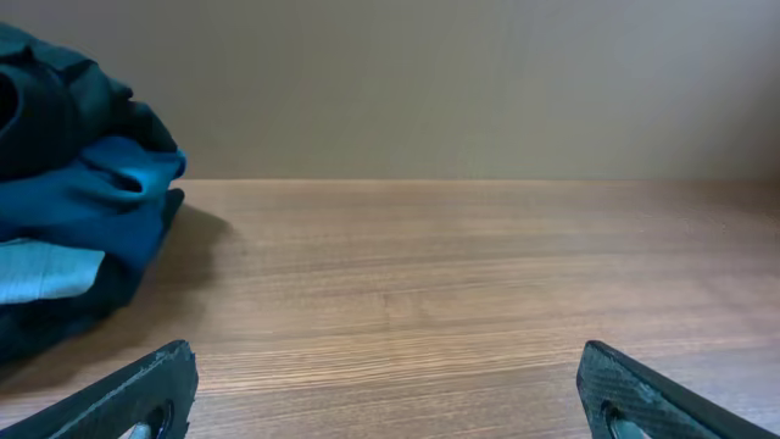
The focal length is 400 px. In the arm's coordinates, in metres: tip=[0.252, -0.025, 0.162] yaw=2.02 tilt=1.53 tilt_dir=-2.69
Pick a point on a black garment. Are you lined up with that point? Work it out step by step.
Black garment: pixel (44, 104)
Going straight down, the gripper lands: below the image
Offset right in the image ~ -0.232 m
Offset up in the image ~ 0.198 m
Image right, in the arm's axes = (cos(yaw), sin(yaw)) = (cos(2.02), sin(2.02)) = (-0.434, 0.901)
Image up, in the arm's axes = (-sin(yaw), cos(yaw)) = (-0.901, -0.434)
Move = offset right * image right + offset up * image up = -0.232 * (-0.434, 0.901) + 0.198 * (-0.901, -0.434) = (-0.078, -0.295) m
New position = tip + move = (0.252, -0.025) + (-0.078, -0.295) = (0.174, -0.320) m
Distance to move = sqrt((-0.078)**2 + (-0.295)**2) = 0.305 m
Lined up (within 0.02 m)? 0.305 >= 0.02, so no
